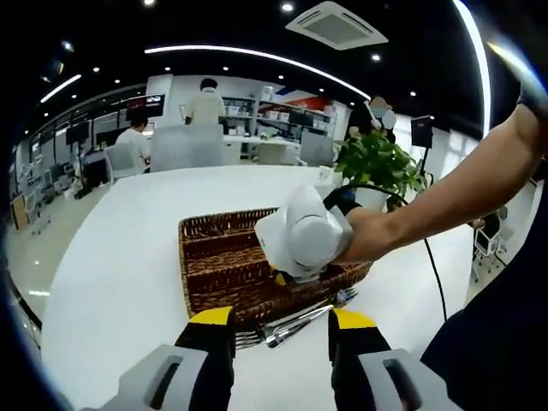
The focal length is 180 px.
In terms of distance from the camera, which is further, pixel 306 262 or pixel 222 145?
pixel 222 145

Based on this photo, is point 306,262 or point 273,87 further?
point 273,87

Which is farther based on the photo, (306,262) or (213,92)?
(213,92)

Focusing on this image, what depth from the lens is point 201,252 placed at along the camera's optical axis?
31.7 centimetres

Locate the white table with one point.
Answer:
[111, 274]

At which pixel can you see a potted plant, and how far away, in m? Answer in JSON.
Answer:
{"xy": [377, 163], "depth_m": 0.535}

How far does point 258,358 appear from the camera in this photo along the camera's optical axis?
18.4 cm

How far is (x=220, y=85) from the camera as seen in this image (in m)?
3.38

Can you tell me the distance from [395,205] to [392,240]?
0.60m

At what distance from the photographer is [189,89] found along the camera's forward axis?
313.8 centimetres

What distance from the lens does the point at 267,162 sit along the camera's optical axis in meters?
3.09

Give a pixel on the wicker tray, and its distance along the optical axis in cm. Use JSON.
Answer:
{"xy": [218, 261], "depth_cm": 32.3}

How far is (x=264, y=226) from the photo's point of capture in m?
0.17

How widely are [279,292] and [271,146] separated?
2.99 meters

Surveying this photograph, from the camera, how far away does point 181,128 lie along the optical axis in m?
0.81

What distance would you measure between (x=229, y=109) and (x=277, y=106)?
49.64 inches

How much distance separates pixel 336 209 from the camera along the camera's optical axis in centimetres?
18.5

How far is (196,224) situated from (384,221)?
0.36 m

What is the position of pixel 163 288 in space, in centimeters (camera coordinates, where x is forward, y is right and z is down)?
(24.3, -20.7, 11.3)

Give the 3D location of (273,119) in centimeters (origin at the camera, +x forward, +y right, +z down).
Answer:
(405.8, -26.8, -259.3)
